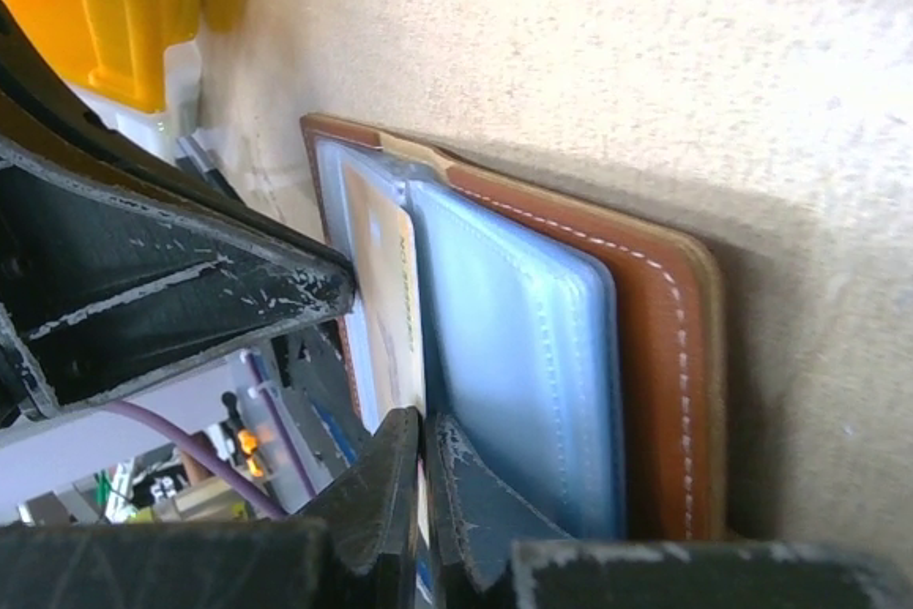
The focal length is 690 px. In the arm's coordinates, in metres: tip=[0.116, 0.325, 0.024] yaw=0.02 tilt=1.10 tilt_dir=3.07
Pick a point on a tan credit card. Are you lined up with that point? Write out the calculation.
Tan credit card: at (377, 216)
Spot straight below the gripper: (486, 405)
Gap right in the image ~ -0.038 m
Gap up in the image ~ 0.030 m
Image right, in the arm's axes = (cos(yaw), sin(yaw)) = (cos(0.02), sin(0.02)) = (1.000, 0.020)
Image up, in the arm's axes = (-sin(yaw), cos(yaw)) = (-0.020, 1.000)
Move = gap right * image right + gap up * image up = -0.038 * (1.000, 0.020) + 0.030 * (-0.020, 1.000) = (-0.039, 0.029) m
Goal = tip + move = (0.116, 0.325) + (-0.039, 0.029) = (0.077, 0.354) m
Distance to move = sqrt((-0.039)**2 + 0.029**2) = 0.049 m
Lined up (within 0.02 m)? 0.049 >= 0.02, so no
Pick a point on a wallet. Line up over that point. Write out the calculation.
Wallet: at (659, 264)
Spot straight below the gripper: (486, 405)
Gap right in the image ~ 0.039 m
Gap up in the image ~ 0.068 m
Image right, in the arm's axes = (cos(yaw), sin(yaw)) = (cos(0.02), sin(0.02)) = (1.000, 0.020)
Image up, in the arm's axes = (-sin(yaw), cos(yaw)) = (-0.020, 1.000)
Move = gap right * image right + gap up * image up = 0.039 * (1.000, 0.020) + 0.068 * (-0.020, 1.000) = (0.038, 0.069) m
Goal = tip + move = (0.116, 0.325) + (0.038, 0.069) = (0.154, 0.394) m
Distance to move = sqrt(0.038**2 + 0.069**2) = 0.079 m
Lined up before moving (within 0.02 m)? 0.079 >= 0.02, so no
